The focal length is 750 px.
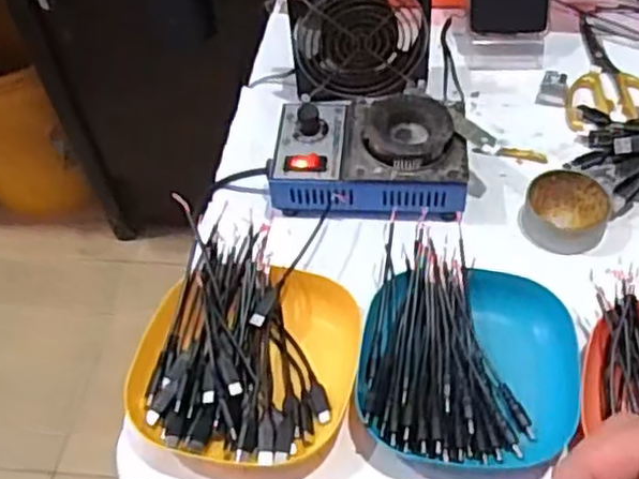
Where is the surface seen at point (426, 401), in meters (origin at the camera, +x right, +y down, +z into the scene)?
(0.067, 0.100, 0.465)

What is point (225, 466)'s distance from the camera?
462 millimetres

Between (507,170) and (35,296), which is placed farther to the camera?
(35,296)

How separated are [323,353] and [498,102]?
0.301m

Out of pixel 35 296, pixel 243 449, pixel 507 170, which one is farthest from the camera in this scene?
pixel 35 296

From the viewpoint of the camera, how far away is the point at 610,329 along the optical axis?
0.474 m

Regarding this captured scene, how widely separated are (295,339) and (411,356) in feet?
0.274

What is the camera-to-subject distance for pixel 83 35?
0.938 metres

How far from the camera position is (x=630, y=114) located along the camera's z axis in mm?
628

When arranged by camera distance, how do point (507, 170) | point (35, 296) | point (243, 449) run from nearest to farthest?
point (243, 449)
point (507, 170)
point (35, 296)

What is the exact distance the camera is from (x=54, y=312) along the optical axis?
1190 mm

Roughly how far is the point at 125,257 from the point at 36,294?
141 mm

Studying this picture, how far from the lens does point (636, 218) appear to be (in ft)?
1.868

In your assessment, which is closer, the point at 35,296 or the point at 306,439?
the point at 306,439

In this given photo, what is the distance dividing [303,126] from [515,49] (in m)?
0.239

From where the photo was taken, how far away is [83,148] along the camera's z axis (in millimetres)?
1136

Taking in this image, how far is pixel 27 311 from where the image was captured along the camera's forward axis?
1.191m

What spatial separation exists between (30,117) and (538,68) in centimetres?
82.3

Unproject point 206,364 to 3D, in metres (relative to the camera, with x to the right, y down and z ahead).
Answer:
(-0.070, 0.079, 0.488)

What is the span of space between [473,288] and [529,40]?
0.974 ft

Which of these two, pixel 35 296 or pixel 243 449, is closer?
pixel 243 449

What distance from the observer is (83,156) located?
1.154 metres

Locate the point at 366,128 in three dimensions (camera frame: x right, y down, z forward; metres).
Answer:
(0.036, -0.085, 0.570)
